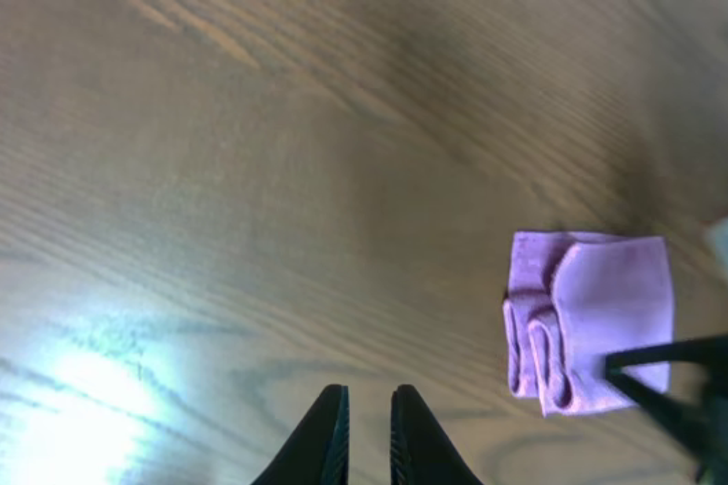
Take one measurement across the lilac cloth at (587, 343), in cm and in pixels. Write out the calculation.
Physical span ≈ 15.5 cm
Opposite edges: (586, 413), (590, 233)
Span in the image = sqrt((590 - 586)^2 + (413 - 233)^2) = 180 px
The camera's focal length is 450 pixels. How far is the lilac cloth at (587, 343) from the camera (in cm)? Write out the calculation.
Distance from the camera = focal length * physical span / span in the image = 450 * 15.5 / 180 = 38.8 cm
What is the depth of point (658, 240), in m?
0.417
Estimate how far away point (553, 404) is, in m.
0.374
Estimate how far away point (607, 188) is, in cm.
40.7
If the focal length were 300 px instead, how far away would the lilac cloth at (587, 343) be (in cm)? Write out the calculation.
Distance from the camera = focal length * physical span / span in the image = 300 * 15.5 / 180 = 25.8 cm
